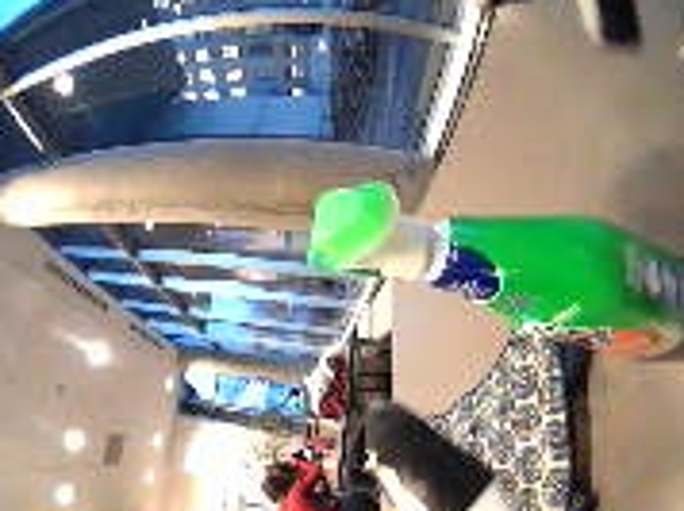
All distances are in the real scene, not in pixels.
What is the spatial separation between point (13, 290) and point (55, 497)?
2.998 meters

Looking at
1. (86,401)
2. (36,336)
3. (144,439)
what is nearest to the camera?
(36,336)

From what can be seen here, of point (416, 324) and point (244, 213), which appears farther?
point (244, 213)

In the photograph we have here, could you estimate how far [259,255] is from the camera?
3.442 meters

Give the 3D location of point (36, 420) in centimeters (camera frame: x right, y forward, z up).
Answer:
(-371.5, 193.4, -189.8)

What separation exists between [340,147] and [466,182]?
127.7 cm

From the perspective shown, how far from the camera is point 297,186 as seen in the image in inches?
64.49

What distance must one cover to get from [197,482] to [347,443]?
547.7 centimetres

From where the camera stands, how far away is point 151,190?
158.6 cm

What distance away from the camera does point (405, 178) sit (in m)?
1.674

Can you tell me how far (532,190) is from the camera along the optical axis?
0.371 m

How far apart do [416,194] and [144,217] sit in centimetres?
172.2

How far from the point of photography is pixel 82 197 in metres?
1.550

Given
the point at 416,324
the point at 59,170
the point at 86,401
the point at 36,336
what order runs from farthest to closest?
the point at 86,401 > the point at 36,336 > the point at 59,170 > the point at 416,324

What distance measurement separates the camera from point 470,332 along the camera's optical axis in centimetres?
47.9

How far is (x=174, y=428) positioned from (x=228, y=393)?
1559 millimetres

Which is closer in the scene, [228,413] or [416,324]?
[416,324]

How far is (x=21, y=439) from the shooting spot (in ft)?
5.279

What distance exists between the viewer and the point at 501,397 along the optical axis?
0.994ft

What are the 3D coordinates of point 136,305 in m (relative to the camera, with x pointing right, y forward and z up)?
(-3.608, 4.318, -0.772)

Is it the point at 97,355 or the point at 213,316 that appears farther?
the point at 213,316

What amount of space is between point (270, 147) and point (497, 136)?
1433 millimetres

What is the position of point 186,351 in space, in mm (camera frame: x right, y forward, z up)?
(-3530, 5823, -2139)
